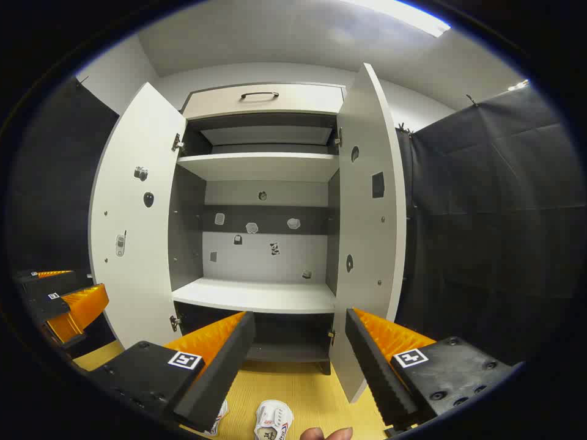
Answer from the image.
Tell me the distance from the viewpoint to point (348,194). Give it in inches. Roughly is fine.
Depth: 16 in.

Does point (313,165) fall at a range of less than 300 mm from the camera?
no

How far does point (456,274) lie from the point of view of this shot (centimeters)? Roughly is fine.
That's 69 cm.

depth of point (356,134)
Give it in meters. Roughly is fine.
About 0.35 m from the camera.

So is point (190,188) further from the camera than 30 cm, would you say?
yes

